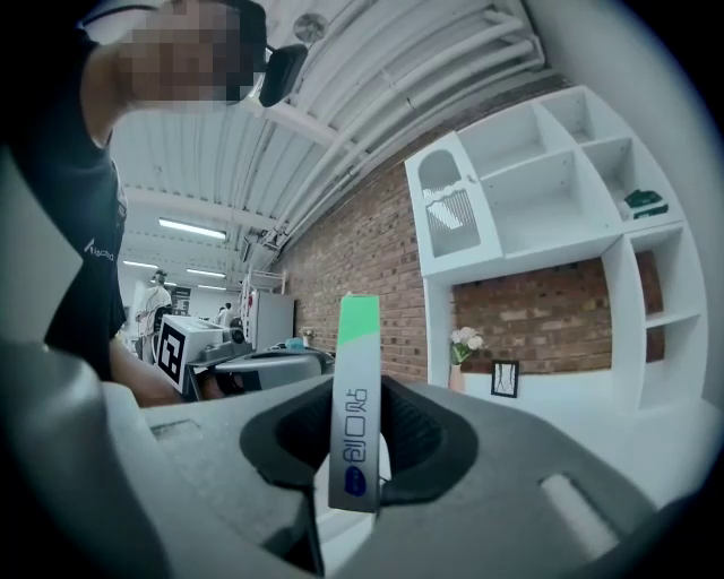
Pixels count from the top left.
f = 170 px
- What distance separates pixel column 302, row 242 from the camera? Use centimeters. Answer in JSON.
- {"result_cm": 279}
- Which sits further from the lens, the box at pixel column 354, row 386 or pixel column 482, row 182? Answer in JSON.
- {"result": "pixel column 482, row 182"}
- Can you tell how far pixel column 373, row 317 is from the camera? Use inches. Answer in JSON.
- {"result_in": 4}
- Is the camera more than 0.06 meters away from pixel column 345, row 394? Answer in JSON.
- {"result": true}
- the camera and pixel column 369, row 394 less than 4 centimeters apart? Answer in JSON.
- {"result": false}
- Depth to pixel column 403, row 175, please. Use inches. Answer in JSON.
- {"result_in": 51}
